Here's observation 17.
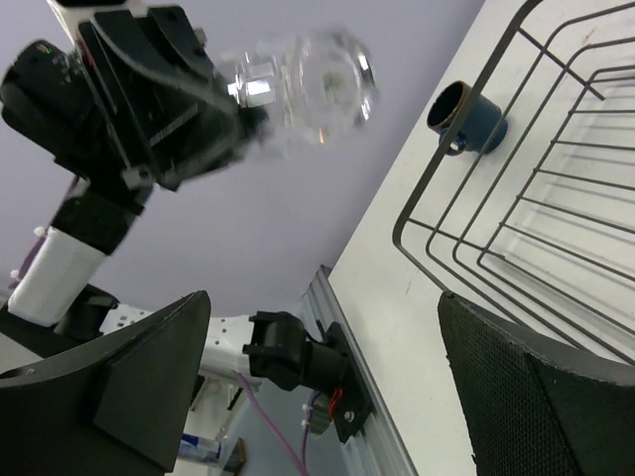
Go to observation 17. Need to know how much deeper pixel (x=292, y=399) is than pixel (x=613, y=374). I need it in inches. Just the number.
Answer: 24.7
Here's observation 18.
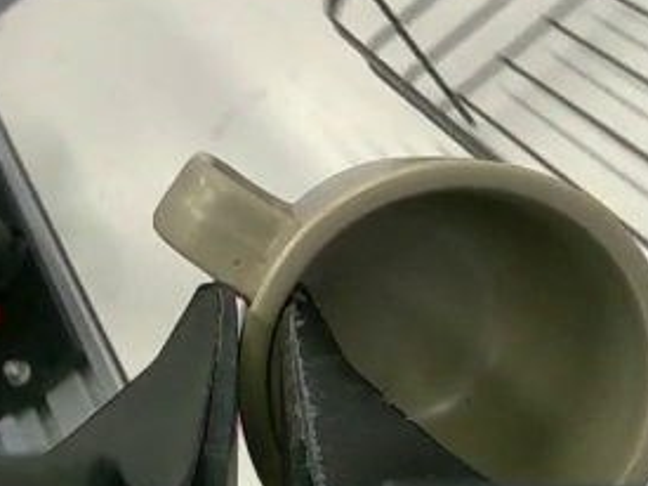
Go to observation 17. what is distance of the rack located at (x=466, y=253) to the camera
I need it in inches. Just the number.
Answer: 17.6
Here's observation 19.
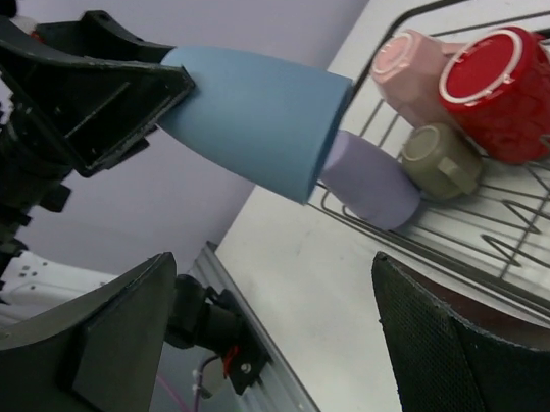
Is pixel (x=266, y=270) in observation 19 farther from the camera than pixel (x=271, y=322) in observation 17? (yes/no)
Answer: yes
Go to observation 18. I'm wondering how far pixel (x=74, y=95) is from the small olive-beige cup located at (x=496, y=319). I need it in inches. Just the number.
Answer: 19.4
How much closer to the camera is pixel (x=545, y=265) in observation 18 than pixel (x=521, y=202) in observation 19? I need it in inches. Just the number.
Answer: 7.6
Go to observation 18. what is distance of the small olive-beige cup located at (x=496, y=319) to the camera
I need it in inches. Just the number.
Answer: 7.0
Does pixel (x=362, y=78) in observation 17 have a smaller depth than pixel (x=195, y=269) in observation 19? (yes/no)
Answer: yes
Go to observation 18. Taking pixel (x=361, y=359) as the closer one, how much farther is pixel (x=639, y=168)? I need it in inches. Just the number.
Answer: 9.6
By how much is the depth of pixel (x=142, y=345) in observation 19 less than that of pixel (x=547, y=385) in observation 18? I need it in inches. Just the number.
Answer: 2.2
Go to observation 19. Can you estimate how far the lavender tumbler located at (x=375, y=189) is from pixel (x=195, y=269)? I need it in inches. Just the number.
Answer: 22.1
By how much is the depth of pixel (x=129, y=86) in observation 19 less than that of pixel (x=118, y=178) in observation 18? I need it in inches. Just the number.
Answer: 14.0
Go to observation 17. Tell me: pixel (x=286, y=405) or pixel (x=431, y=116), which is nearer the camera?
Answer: pixel (x=431, y=116)
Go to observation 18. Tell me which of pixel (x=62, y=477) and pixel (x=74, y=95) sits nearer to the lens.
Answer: pixel (x=62, y=477)
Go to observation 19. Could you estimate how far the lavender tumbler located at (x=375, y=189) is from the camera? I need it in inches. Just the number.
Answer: 15.8
